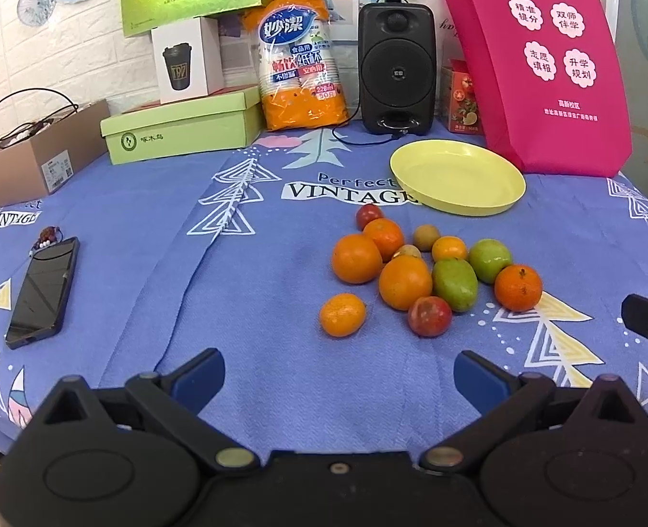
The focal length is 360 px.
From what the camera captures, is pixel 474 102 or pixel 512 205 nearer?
pixel 512 205

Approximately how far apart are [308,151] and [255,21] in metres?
0.27

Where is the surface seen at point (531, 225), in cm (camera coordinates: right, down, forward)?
(24.5, -4.5, 37.1)

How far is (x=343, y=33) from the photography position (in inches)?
22.94

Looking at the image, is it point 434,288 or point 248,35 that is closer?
point 434,288

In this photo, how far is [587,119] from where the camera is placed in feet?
1.47

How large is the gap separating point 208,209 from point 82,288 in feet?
0.59

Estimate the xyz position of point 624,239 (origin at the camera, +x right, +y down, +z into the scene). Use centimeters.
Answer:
(38.6, -3.2, 33.9)

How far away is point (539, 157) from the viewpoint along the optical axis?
1.478 ft

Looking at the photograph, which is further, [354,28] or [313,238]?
[354,28]

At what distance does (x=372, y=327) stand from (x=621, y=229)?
0.38m

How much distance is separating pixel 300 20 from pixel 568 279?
1.859 ft

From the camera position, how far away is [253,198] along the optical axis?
432mm

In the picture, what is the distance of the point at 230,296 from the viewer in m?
0.30

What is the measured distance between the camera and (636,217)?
1.227 feet

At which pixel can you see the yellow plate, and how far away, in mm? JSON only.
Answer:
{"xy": [459, 183], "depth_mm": 449}

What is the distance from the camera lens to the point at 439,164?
48.6cm

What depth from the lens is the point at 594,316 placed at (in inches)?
9.66
